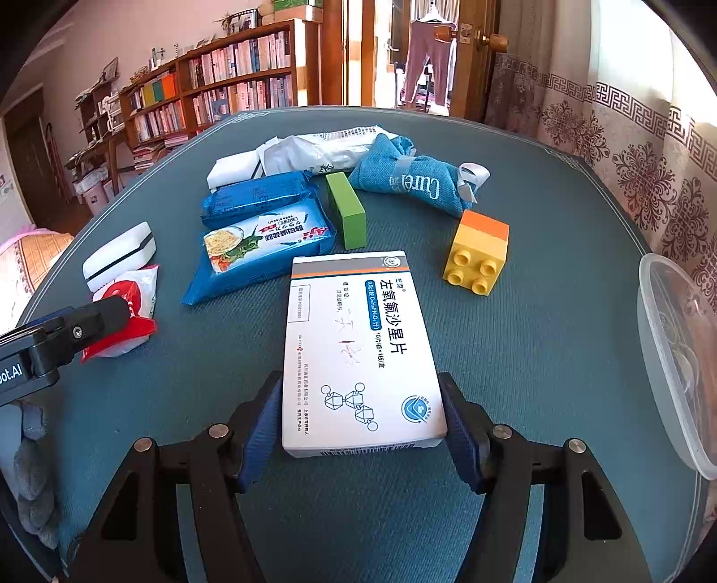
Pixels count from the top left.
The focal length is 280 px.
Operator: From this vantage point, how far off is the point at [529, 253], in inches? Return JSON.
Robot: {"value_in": 7.2}
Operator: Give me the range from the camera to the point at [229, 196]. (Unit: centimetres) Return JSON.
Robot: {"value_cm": 19.0}
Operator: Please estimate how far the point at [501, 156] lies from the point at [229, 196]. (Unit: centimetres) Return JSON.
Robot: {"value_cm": 34.6}
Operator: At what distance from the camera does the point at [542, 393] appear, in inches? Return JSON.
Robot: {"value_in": 4.6}
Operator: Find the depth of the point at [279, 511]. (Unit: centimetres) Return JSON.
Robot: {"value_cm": 8.7}
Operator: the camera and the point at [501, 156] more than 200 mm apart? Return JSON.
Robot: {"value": true}
